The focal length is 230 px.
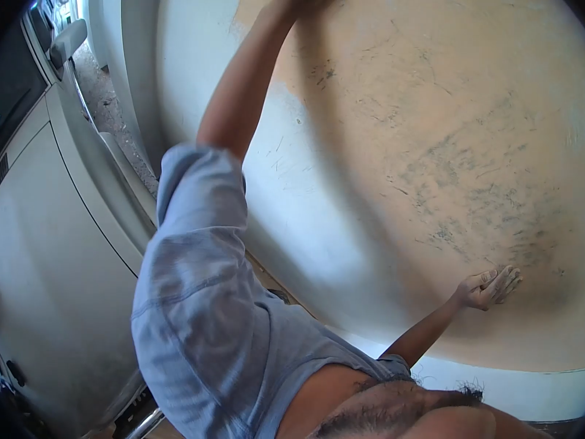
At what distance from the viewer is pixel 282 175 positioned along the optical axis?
56.1 cm

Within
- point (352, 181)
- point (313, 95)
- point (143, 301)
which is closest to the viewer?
point (143, 301)

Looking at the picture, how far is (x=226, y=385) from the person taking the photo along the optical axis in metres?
0.126

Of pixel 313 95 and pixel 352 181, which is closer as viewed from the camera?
pixel 313 95

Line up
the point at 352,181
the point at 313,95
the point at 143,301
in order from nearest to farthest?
the point at 143,301, the point at 313,95, the point at 352,181

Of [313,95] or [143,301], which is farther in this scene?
[313,95]

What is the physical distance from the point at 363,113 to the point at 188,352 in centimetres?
34.9

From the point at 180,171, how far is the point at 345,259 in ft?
1.710

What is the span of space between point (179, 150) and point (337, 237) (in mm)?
449

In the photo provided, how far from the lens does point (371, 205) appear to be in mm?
418

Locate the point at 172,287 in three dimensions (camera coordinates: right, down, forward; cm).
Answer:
(-9.4, 5.3, 15.1)

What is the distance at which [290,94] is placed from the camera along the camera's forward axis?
0.353 metres

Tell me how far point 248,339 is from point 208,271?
65 mm

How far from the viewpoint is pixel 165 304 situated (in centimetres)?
13.7

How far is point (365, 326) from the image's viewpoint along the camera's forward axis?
3.095ft

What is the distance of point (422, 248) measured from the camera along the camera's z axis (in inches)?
15.26

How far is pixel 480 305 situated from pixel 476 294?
0.085 ft

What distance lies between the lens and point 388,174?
33.8 centimetres

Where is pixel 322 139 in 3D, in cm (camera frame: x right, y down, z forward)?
(5.5, -14.6, 39.0)

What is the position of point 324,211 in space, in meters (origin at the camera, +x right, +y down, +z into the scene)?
(0.078, -0.021, 0.548)

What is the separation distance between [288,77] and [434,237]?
38.3 centimetres

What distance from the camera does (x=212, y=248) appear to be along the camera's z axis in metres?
0.188
